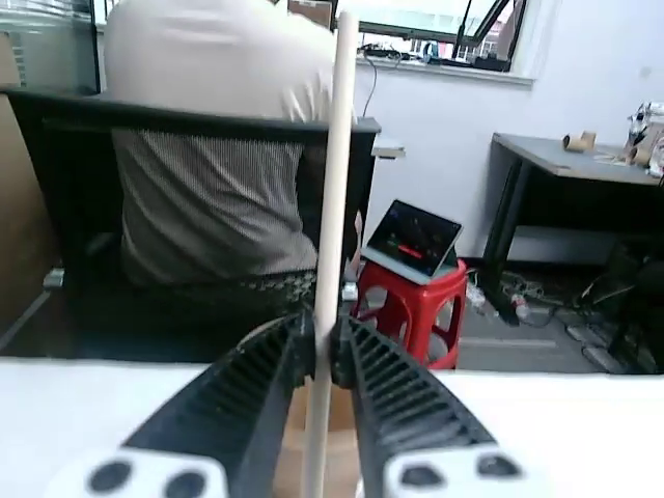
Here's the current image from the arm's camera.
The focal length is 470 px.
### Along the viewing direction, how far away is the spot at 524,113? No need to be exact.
1.90 meters.

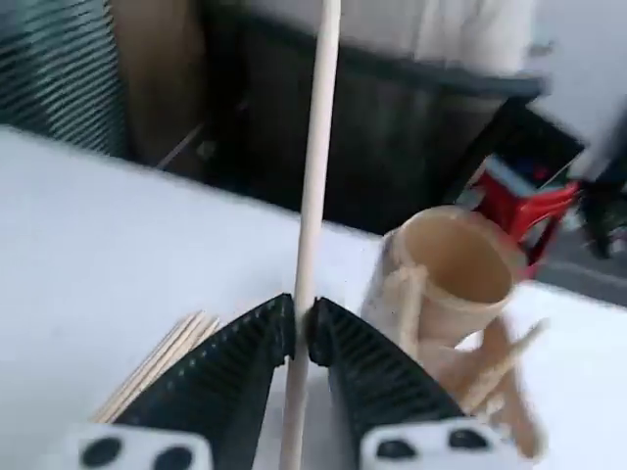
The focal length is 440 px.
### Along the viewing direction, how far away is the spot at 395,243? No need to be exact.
0.26 meters.

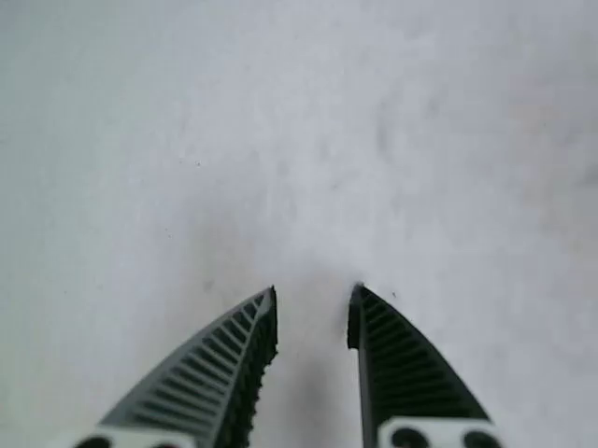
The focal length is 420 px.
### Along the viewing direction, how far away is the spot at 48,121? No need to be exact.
0.22 meters.

